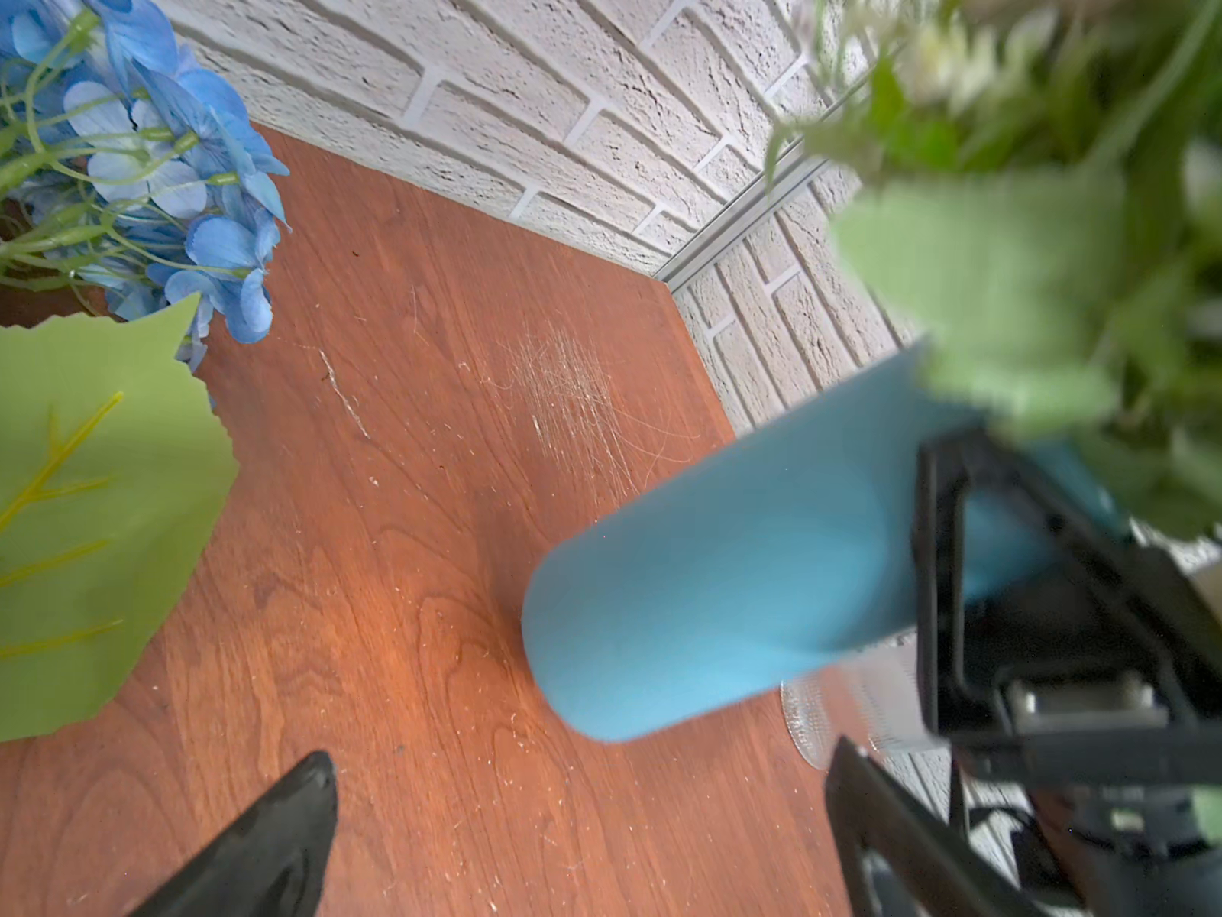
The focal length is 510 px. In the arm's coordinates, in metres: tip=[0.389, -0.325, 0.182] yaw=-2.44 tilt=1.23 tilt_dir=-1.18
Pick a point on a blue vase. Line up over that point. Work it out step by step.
Blue vase: at (721, 586)
Going straight down, the gripper lands at: (290, 840)
Offset right in the picture ≈ 0.078 m
Offset up in the picture ≈ 0.065 m
Picture right, in the arm's axes = (cos(yaw), sin(yaw)) = (cos(-2.44), sin(-2.44)) = (-0.764, -0.645)
Picture up, in the arm's axes = (-sin(yaw), cos(yaw)) = (0.645, -0.764)
Move = offset right * picture right + offset up * picture up = 0.078 * (-0.764, -0.645) + 0.065 * (0.645, -0.764) = (-0.018, -0.100) m
New position = tip + move = (0.389, -0.325) + (-0.018, -0.100) = (0.371, -0.425) m
Length of the move = sqrt((-0.018)^2 + (-0.100)^2) = 0.102 m
Lined up before the move (within 0.02 m)? 0.102 >= 0.02, so no
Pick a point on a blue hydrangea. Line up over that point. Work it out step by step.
Blue hydrangea: at (167, 173)
Going straight down, the gripper lands at: (290, 840)
Offset right in the picture ≈ -0.130 m
Offset up in the picture ≈ 0.192 m
Picture right, in the arm's axes = (cos(yaw), sin(yaw)) = (cos(-2.44), sin(-2.44)) = (-0.764, -0.645)
Picture up, in the arm's axes = (-sin(yaw), cos(yaw)) = (0.645, -0.764)
Move = offset right * picture right + offset up * picture up = -0.130 * (-0.764, -0.645) + 0.192 * (0.645, -0.764) = (0.223, -0.063) m
New position = tip + move = (0.389, -0.325) + (0.223, -0.063) = (0.612, -0.388) m
Length of the move = sqrt(0.223^2 + (-0.063)^2) = 0.232 m
Lined up before the move (within 0.02 m)? 0.232 >= 0.02, so no
